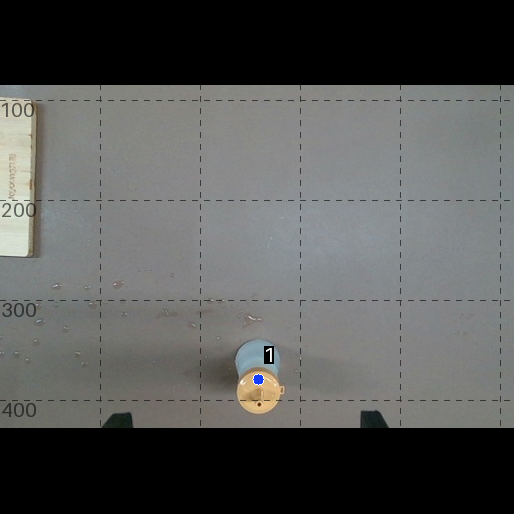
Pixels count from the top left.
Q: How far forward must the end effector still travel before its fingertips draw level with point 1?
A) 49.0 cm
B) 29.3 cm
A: B
